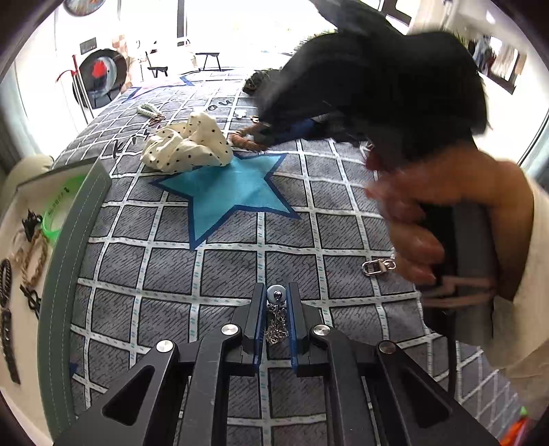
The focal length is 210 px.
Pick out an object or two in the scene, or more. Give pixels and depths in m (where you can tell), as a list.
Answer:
- silver clasp (377, 265): 0.154 m
- pale round bead (277, 295): 0.122 m
- open jewelry tray (20, 260)

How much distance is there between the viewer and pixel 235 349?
2.86 inches

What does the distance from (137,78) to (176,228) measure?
2052 mm

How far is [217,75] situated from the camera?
37.1 centimetres

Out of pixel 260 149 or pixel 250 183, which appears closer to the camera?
pixel 250 183

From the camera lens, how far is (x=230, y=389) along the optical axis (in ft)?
0.32

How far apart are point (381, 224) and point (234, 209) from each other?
0.425 feet

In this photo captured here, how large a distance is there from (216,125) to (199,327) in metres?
0.16

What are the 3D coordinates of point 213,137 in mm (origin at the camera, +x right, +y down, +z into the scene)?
(-54, -84, 162)

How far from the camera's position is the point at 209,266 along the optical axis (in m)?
0.14

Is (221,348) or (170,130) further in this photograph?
(170,130)

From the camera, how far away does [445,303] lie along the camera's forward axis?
67mm

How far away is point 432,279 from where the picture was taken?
0.07m

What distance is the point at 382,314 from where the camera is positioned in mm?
133

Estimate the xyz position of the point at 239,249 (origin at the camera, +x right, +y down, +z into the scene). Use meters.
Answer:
(-0.026, 0.010, 0.148)

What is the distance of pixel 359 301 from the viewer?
0.14 meters

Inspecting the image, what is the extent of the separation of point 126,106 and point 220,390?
1.498 ft

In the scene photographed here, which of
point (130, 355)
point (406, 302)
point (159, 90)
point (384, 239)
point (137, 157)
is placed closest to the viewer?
point (130, 355)
